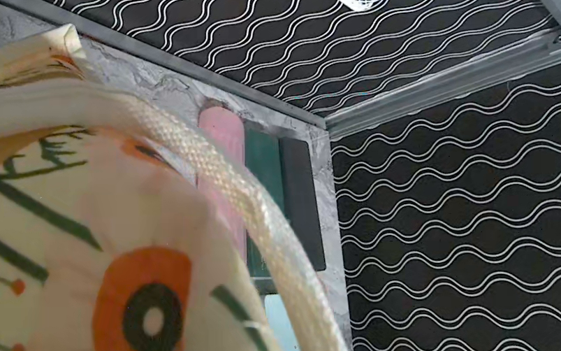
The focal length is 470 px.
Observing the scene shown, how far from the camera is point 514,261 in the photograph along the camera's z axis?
2.448 feet

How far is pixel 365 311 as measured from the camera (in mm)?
881

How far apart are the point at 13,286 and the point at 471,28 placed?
2.392 feet

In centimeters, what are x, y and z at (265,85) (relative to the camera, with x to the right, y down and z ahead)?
(-3.4, -14.5, 80.3)

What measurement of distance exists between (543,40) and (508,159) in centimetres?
16.6

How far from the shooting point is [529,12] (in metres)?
0.704

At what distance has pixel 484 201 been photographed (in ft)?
2.575

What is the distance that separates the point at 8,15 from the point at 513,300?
0.746 meters

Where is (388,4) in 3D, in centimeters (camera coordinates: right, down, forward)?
(13.4, -21.2, 64.2)

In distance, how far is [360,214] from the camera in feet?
3.025

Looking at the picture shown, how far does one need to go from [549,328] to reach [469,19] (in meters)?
0.401

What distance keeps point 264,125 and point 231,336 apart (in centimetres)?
68.8

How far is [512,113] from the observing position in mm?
782

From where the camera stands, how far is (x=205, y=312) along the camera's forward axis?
9.1 centimetres

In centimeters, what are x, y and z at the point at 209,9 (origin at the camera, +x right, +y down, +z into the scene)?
(-9.7, -20.3, 59.3)

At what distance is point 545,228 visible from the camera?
0.729m

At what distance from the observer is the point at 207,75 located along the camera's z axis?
2.339 feet
